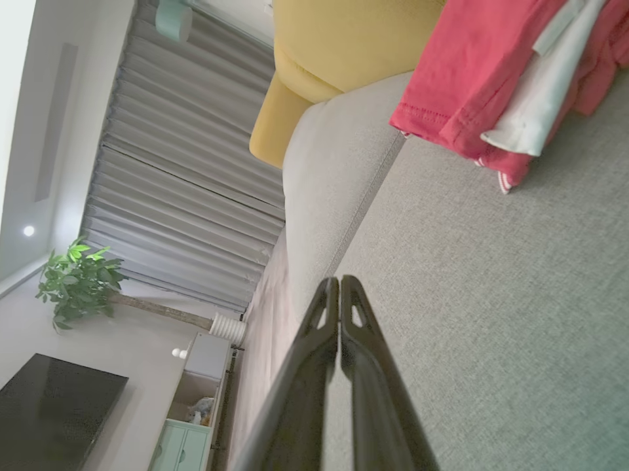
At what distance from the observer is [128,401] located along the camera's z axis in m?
2.534

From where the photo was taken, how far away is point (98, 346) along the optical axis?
290.1 centimetres

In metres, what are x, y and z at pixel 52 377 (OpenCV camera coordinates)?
(-1.950, 1.053, 2.387)

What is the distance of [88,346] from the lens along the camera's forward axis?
285.9 centimetres

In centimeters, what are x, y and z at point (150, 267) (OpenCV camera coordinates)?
(-193.6, 38.3, 392.7)

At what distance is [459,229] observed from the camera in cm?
20.5

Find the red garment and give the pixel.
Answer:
[479, 65]

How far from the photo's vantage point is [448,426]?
15.2 cm

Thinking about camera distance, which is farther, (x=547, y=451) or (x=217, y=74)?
(x=217, y=74)

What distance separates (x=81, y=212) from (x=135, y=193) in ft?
2.024

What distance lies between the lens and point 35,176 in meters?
3.135

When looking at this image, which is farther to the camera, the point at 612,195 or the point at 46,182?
the point at 46,182

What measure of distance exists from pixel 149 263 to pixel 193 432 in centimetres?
230.3

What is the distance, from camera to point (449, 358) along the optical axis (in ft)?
0.555

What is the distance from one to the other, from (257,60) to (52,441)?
138.72 inches

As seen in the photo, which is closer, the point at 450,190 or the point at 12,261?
the point at 450,190

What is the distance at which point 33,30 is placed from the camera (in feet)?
8.202

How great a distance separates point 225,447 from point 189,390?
0.585 metres
